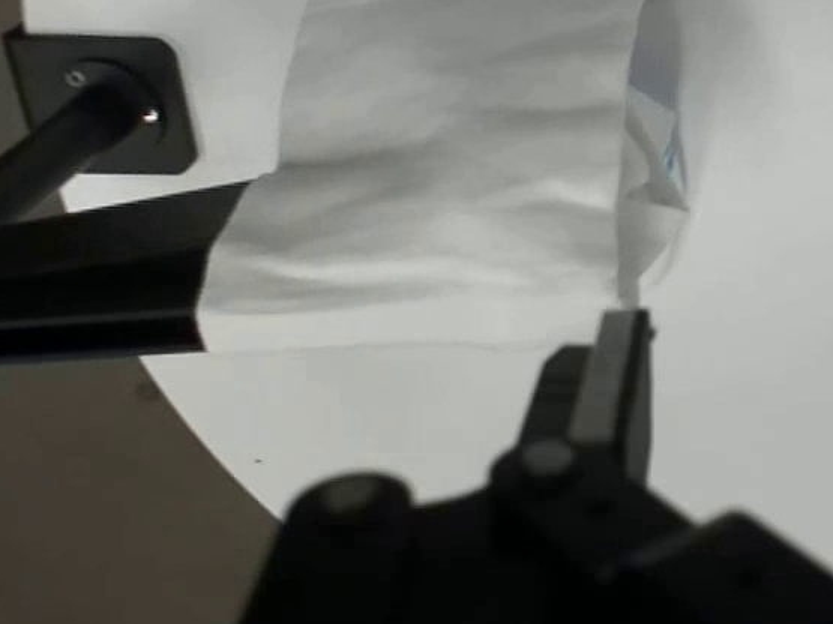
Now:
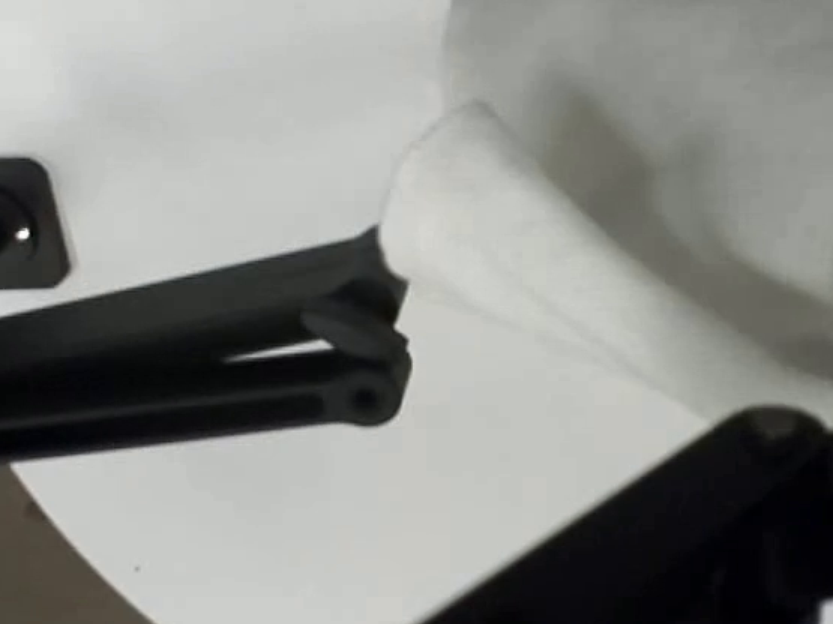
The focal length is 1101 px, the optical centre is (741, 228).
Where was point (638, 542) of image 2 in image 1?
on the gripper
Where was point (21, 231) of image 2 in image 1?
[150, 114]
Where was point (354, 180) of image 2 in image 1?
hidden
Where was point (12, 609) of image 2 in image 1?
[120, 485]
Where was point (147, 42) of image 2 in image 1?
out of view
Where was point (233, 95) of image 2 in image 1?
out of view
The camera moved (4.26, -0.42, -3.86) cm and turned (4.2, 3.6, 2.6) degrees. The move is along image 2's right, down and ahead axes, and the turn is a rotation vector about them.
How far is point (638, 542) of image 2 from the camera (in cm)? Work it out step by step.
Same point in image 1: it moves with the camera, so can't triangulate
Estimated depth: about 10.2 cm
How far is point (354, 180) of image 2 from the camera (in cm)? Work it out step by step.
Same point in image 1: hidden, so can't triangulate
Estimated depth: about 61.7 cm
